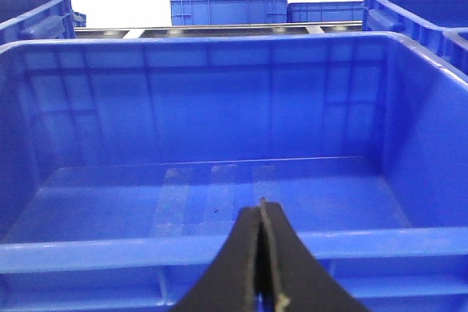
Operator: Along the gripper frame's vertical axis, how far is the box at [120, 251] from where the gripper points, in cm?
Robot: down by 3.1 centimetres
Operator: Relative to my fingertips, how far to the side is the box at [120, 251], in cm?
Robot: left by 5.5 centimetres
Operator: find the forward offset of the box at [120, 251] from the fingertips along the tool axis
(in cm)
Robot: 3.2 centimetres
